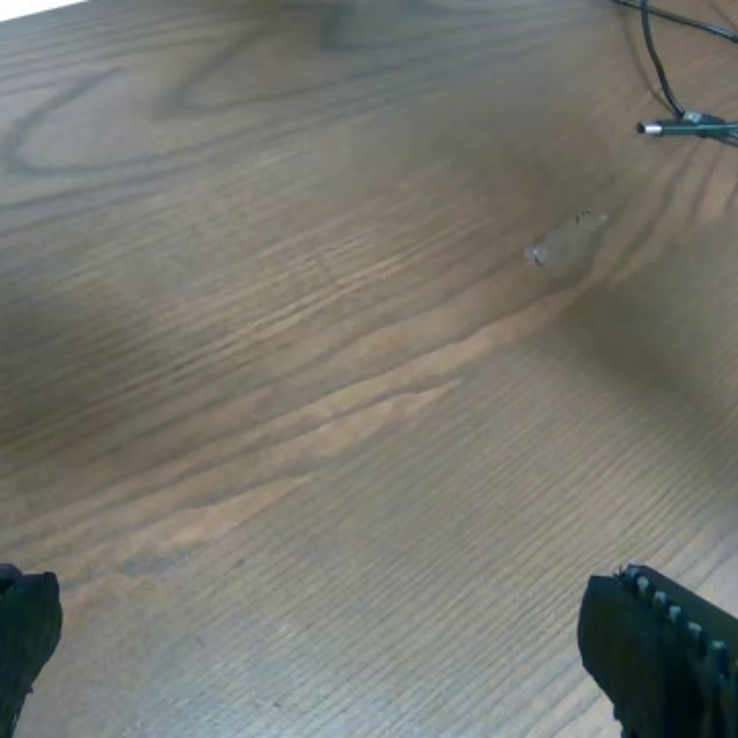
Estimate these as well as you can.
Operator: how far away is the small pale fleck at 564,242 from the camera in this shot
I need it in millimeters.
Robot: about 452 millimeters
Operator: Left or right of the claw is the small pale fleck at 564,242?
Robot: right
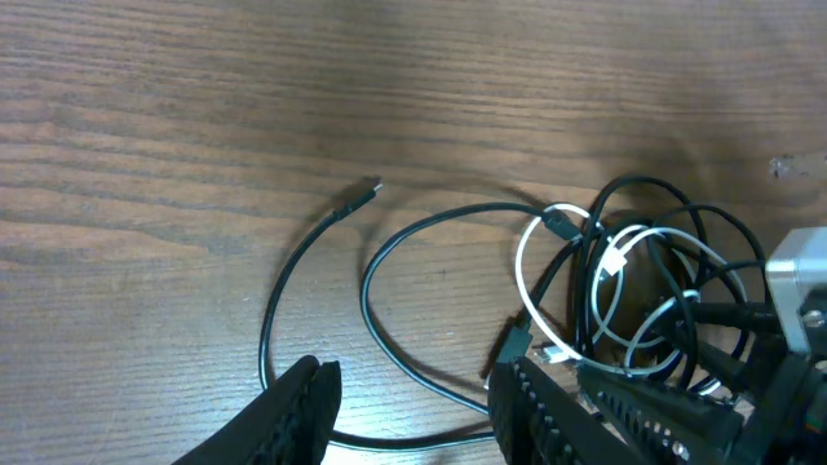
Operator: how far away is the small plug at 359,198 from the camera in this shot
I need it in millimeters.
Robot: about 238 millimeters
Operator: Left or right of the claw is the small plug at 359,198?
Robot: left
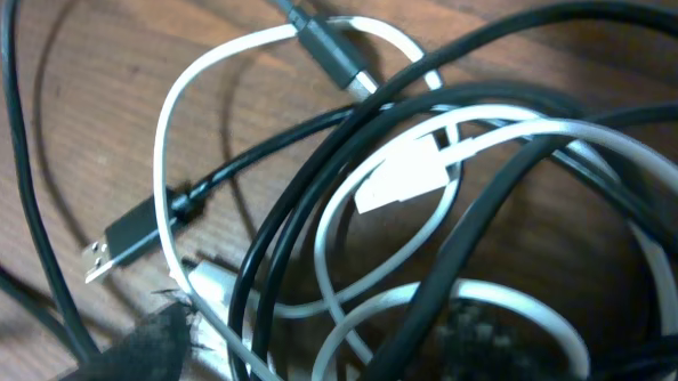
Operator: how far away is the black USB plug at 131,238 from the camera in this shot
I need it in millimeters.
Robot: about 125 millimeters
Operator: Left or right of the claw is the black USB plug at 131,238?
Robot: left
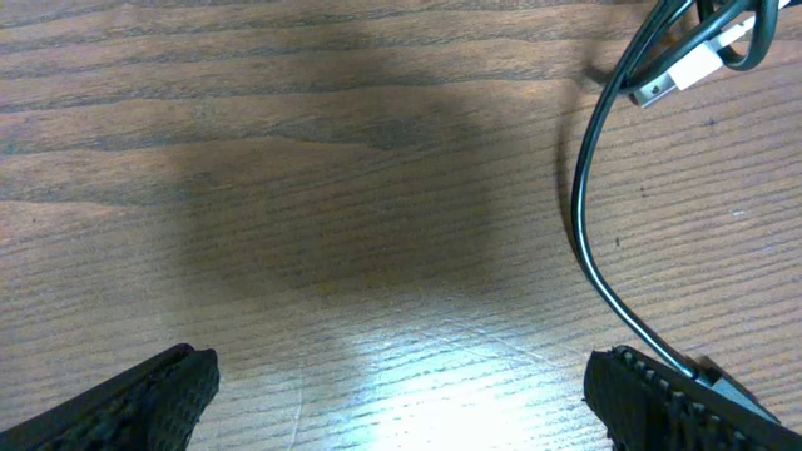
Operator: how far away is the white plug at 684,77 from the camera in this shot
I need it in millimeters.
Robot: about 138 millimeters
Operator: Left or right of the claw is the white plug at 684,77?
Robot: right
